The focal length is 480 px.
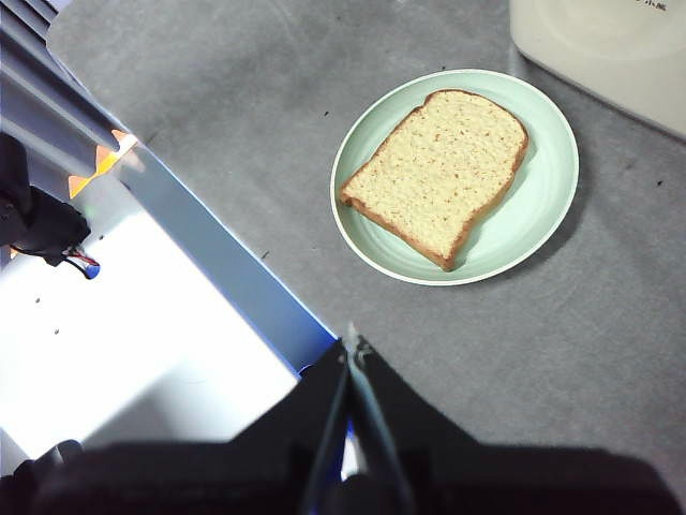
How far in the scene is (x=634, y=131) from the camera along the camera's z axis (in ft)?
1.266

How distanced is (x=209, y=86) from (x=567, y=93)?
0.375 meters

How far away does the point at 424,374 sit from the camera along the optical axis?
1.207 feet

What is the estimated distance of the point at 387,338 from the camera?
387 mm

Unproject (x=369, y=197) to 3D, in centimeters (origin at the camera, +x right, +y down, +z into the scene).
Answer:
(1.5, -4.9, 41.0)

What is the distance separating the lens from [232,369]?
42.0cm

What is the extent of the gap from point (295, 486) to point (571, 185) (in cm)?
35.8

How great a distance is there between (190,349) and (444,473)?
1.367 feet

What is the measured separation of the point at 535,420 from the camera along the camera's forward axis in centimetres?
33.5

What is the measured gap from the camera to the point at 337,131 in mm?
475

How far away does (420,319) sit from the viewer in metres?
0.384

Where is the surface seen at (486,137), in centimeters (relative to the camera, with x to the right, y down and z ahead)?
(11.1, -9.8, 40.0)

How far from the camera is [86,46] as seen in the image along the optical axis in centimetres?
64.6

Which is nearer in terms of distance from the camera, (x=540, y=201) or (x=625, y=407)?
(x=625, y=407)

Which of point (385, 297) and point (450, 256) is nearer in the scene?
point (450, 256)

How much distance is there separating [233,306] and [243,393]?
0.257ft

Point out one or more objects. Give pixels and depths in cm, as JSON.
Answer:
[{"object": "plate", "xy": [540, 204], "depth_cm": 38.2}]

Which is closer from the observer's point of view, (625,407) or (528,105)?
(625,407)
